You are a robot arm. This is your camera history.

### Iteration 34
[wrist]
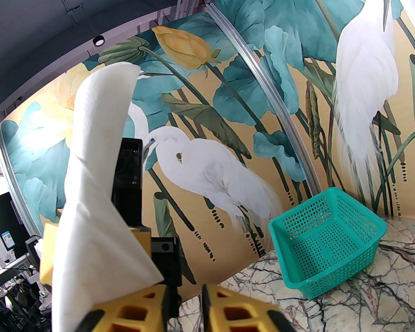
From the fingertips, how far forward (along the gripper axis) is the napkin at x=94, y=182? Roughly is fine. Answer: Along the tool axis, the napkin at x=94, y=182 sits beyond the tool tip by 1 cm.

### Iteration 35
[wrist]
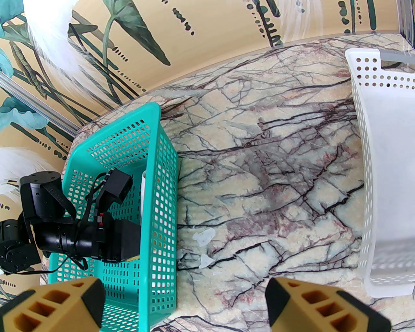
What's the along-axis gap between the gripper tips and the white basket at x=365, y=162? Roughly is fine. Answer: For the fingertips to be even with the white basket at x=365, y=162, the arm must advance 11 cm.
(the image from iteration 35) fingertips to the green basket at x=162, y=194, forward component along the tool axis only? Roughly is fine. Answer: The along-axis distance from the fingertips to the green basket at x=162, y=194 works out to 19 cm.
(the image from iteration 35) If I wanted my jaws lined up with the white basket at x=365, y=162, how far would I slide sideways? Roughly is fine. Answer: The arm's lateral step to align the jaws with the white basket at x=365, y=162 is 20 cm right.
